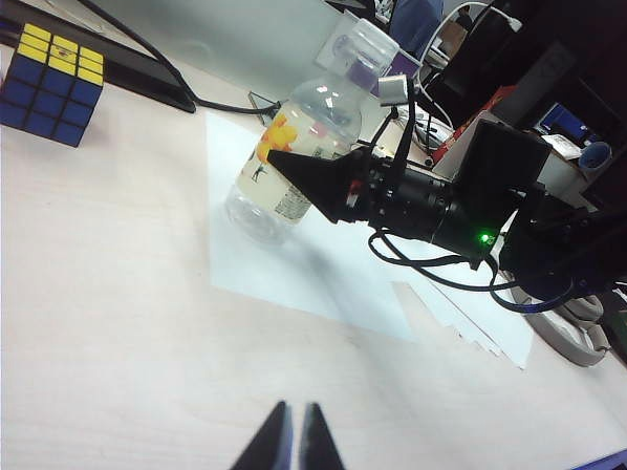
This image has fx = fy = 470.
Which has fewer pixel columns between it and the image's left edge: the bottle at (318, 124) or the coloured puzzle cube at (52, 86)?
The coloured puzzle cube
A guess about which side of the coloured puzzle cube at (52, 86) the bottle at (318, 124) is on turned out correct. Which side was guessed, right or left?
Right
